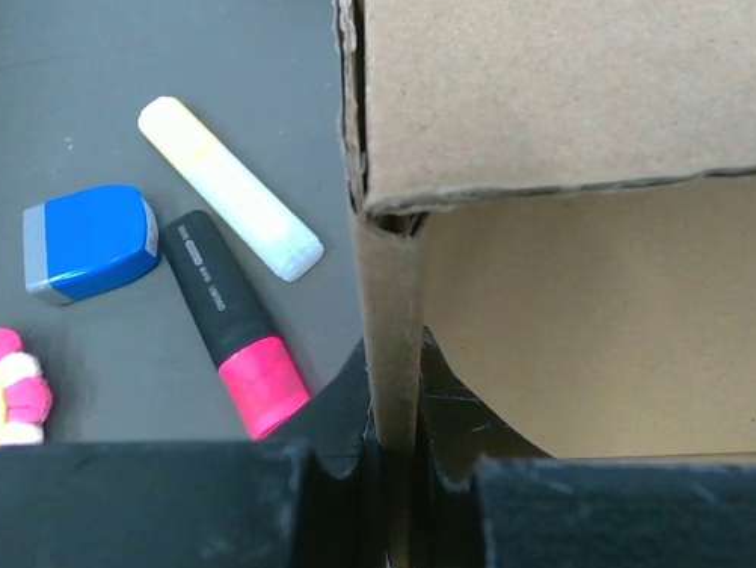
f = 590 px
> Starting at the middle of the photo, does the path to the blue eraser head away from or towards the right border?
Away from.
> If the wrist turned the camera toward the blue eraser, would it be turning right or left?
Left.
